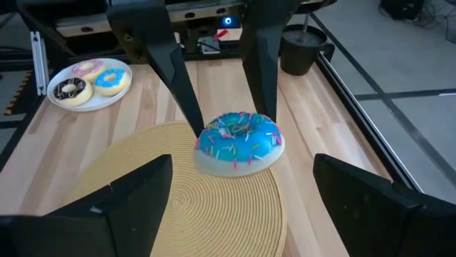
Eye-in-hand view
(1) Measure the width of the blue-iced donut @ 239,146 from the image. In cm, please. Number only.
Solution: 4.4
(2) What is the depth value of the white plate @ 98,102, in cm? Number only.
Solution: 53.6
(3) Tell me the distance from the camera to the blue-iced donut @ 239,146. In cm, please. Number only.
Solution: 10.6
(4) Can you estimate how far the white plate @ 98,102 is from the blue donut @ 103,83, in cm? Number only.
Solution: 4.8
